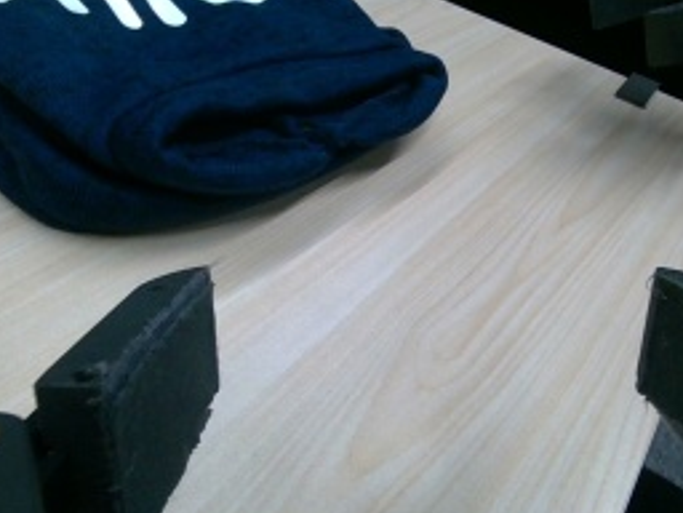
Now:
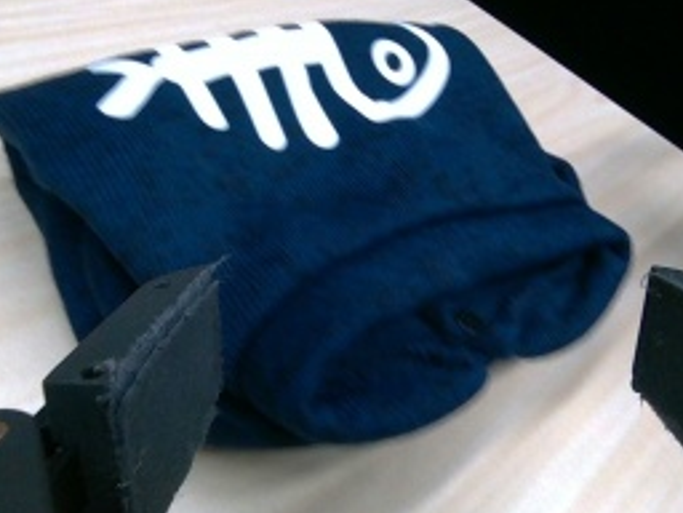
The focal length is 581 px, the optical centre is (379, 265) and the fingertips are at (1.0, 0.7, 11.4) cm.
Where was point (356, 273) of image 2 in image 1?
[201, 85]
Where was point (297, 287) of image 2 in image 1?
[152, 94]
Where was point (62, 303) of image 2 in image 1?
out of view
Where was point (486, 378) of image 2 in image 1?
[335, 170]
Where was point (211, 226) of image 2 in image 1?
[80, 65]
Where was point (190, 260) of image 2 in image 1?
[62, 81]
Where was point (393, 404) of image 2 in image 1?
[240, 162]
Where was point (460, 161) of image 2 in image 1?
[290, 22]
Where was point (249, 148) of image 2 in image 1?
[111, 28]
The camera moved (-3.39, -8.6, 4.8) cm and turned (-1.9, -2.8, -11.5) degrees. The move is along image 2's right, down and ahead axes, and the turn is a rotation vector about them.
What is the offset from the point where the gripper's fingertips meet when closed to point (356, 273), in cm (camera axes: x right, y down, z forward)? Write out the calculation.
In image 1: (201, 85)
Lens distortion: small
Without the rotation = (201, 85) rotated by (1.9, 2.8, 11.5) degrees = (271, 37)
Parallax in y = 37 − 273 = -236 px
Pixels from centre = 37 − 265 = -228 px
Depth = (focal length × move down − pixels from centre × move ahead) ÷ parallax = (581 × (-8.6) − (-228) × 4.8) ÷ (-236) = (-4996.6 − (-1094.4)) ÷ (-236) = -3902.2 ÷ (-236) = 16.5 cm
Right of the camera = (x − centre x) × depth ÷ focal length = (356 − 379) × 16.5 ÷ 581 = -0.7 cm
Down from the camera = (y − centre y) × depth ÷ focal length = (273 − 265) × 16.5 ÷ 581 = 0.2 cm
Offset = (right, down, depth) − fingertips = (-0.7, 0.2, 16.5) − (1.0, 0.7, 11.4) = (-1.7, -0.5, 5.1) cm
Would the fingertips close on that exact spot? no
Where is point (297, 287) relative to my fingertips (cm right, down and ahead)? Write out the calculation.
In image 1: (152, 94)
Lens distortion: small
Without the rotation = (152, 94) rotated by (1.9, 2.8, 11.5) degrees = (222, 37)
Parallax in y = 37 − 287 = -250 px
Pixels from centre = 37 − 265 = -228 px
Depth = (focal length × move down − pixels from centre × move ahead) ÷ parallax = (581 × (-8.6) − (-228) × 4.8) ÷ (-250) = (-4996.6 − (-1094.4)) ÷ (-250) = -3902.2 ÷ (-250) = 15.6 cm
Right of the camera = (x − centre x) × depth ÷ focal length = (297 − 379) × 15.6 ÷ 581 = -2.2 cm
Down from the camera = (y − centre y) × depth ÷ focal length = (287 − 265) × 15.6 ÷ 581 = 0.6 cm
Offset = (right, down, depth) − fingertips = (-2.2, 0.6, 15.6) − (1.0, 0.7, 11.4) = (-3.2, -0.1, 4.2) cm
Would the fingertips close on that exact spot? no
